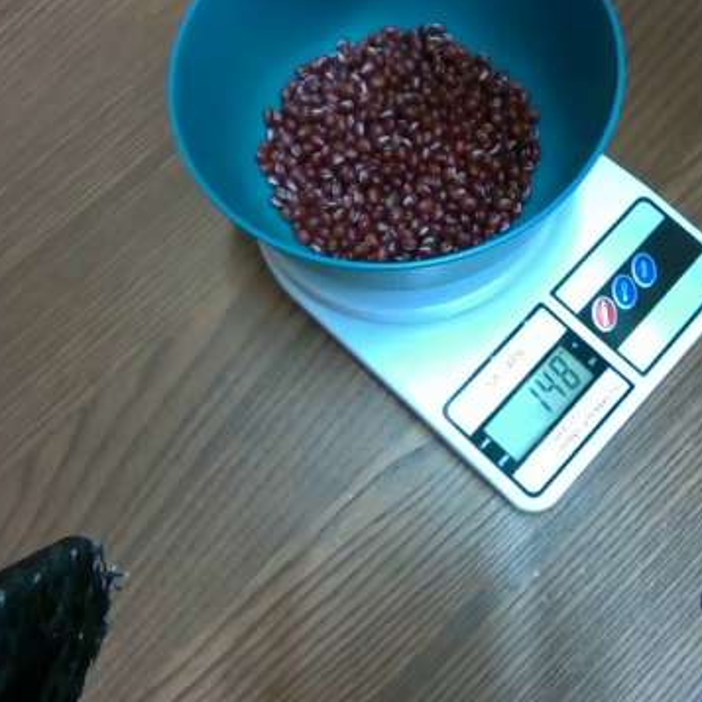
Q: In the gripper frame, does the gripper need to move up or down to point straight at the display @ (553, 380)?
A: down
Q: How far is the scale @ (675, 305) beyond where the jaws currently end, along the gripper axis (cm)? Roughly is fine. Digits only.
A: 20
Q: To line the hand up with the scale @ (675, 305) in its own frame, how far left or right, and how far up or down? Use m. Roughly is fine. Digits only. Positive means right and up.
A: (0.12, -0.04)
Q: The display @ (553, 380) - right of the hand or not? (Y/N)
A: Y
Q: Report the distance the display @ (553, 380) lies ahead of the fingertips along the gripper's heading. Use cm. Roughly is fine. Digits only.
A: 17
